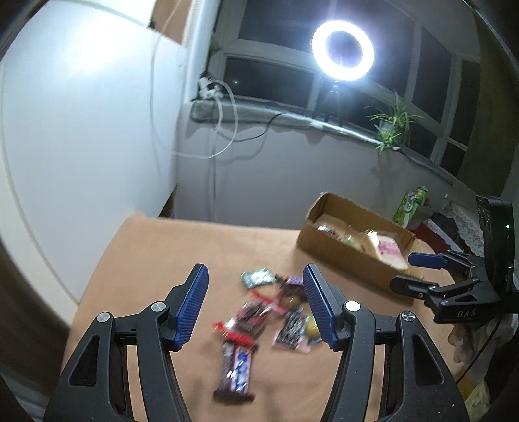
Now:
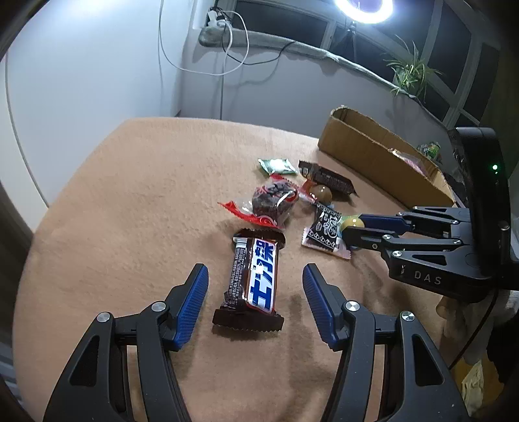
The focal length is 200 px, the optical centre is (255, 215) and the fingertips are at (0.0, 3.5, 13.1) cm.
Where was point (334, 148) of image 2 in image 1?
[310, 246]
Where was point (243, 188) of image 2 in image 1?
[228, 305]
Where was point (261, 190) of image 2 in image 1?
[241, 314]
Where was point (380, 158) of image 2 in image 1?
[349, 254]
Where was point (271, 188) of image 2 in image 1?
[248, 312]
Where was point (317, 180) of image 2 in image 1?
[288, 293]
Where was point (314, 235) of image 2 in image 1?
[281, 338]
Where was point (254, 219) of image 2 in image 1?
[235, 337]
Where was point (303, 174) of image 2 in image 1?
[277, 285]
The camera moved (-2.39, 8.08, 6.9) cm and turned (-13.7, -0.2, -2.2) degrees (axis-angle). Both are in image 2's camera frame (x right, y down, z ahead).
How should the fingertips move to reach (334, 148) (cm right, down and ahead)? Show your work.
Same point in image 1: (310, 246)
Lens distortion: too large to triangulate
Depth: about 28.3 cm
Right of the camera: about 12.4 cm
Down from the camera: about -10.5 cm
Offset = (right, down, depth) - fingertips = (12.4, -10.5, 28.3) - (0.0, 3.5, 13.1) = (12.4, -14.0, 15.2) cm
Between the fingers? no
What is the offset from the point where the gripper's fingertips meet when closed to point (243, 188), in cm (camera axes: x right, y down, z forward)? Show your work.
Same point in image 1: (228, 305)
Lens distortion: too large to triangulate
Depth: about 20.1 cm
Right of the camera = (x - centre x) * depth / focal length = (243 - 255) * 20.1 / 200 = -1.2 cm
Down from the camera = (y - centre y) * depth / focal length = (188 - 215) * 20.1 / 200 = -2.7 cm
Offset = (right, down, depth) - fingertips = (-1.2, -2.7, 20.1) - (0.0, 3.5, 13.1) = (-1.2, -6.2, 7.0) cm
Between the fingers? no
